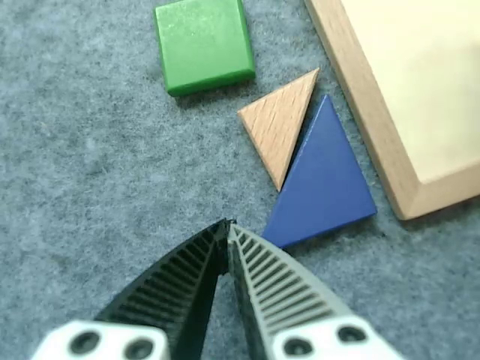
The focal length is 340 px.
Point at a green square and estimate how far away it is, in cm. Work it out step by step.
Pixel: (204, 44)
Edges: (159, 51), (249, 36)
Size in pixels = √((249 − 159)² + (51 − 36)²) = 91 px
Physical size ≈ 3.5 cm
Distance = focal length × physical size / size in pixels = 340 × 3.5 / 91 = 13.1 cm
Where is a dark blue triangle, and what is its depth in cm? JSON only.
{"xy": [322, 184], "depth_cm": 12.0}
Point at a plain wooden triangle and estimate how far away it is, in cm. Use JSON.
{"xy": [281, 124], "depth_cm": 12.4}
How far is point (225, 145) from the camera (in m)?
0.14
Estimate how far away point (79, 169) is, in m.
0.14
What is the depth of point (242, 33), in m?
0.13
